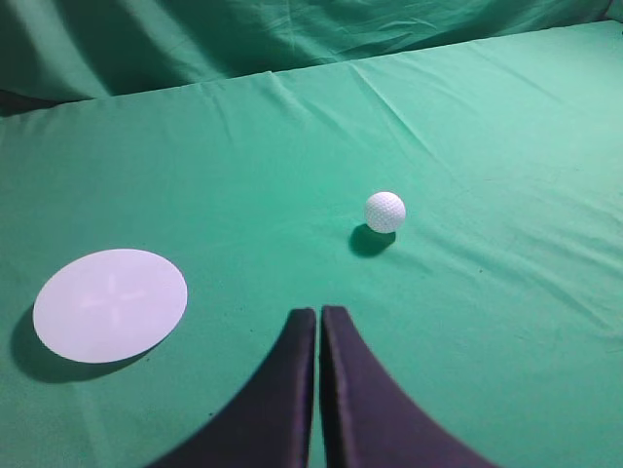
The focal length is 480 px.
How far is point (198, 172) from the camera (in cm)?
55.5
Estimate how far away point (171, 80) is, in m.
0.729
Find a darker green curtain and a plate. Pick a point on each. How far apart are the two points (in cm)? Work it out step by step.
Darker green curtain: at (195, 40), depth: about 71.8 cm
Plate: at (111, 303), depth: about 40.1 cm
Difference in the image plane: about 33.5 cm
Depth difference = 71.8 - 40.1 = 31.7 cm
Straight-line distance = sqrt(difference in the image plane^2 + depth difference^2) = sqrt(33.5^2 + 31.7^2) = 46.1 cm
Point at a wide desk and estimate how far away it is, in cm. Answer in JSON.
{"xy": [505, 322], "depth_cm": 38.8}
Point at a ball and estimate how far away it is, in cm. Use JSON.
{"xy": [384, 211], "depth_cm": 44.1}
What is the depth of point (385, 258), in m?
0.444
